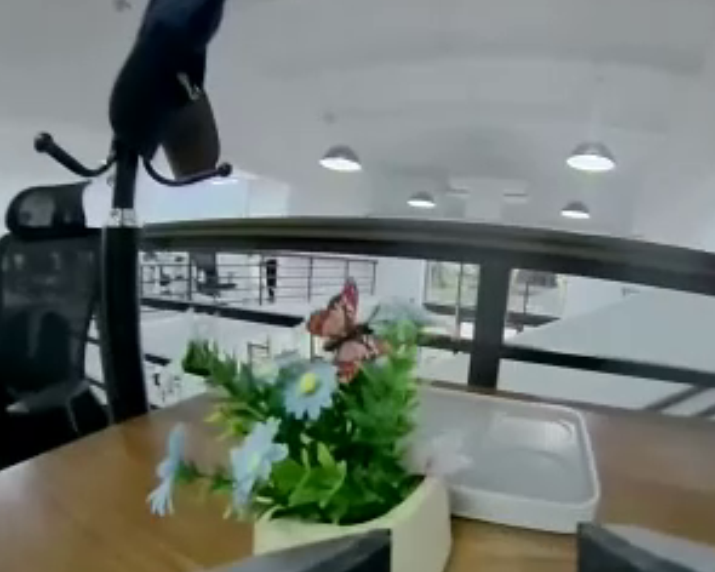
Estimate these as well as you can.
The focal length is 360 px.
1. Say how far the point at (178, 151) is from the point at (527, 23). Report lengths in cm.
About 387.5cm.
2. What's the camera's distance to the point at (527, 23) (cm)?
About 302.6cm.
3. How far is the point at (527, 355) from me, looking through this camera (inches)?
About 24.8in.
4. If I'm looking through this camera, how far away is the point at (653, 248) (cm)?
About 49.9cm.
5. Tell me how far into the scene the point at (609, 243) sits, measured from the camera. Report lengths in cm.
About 53.6cm.
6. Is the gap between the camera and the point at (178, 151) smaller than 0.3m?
No.
